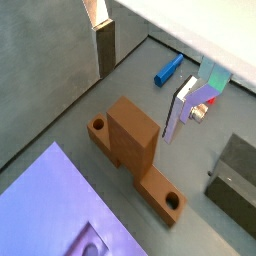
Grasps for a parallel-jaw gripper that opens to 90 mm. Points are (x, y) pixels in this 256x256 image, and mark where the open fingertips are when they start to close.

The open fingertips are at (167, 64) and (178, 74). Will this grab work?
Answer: Yes

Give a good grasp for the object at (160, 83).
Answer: [[161, 65], [177, 80]]

